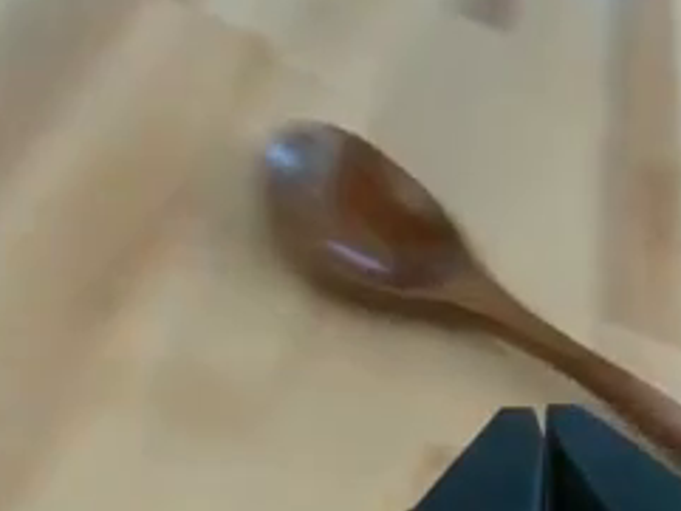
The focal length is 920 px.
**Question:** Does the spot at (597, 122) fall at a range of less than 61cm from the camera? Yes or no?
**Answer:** Yes

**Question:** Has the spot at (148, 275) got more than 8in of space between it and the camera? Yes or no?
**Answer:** Yes

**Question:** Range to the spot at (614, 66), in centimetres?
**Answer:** 42.8cm

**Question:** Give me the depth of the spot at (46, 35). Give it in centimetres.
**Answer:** 31.7cm

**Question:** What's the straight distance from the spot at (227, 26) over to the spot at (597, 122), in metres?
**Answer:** 0.160m

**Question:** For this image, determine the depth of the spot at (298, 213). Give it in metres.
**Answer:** 0.271m

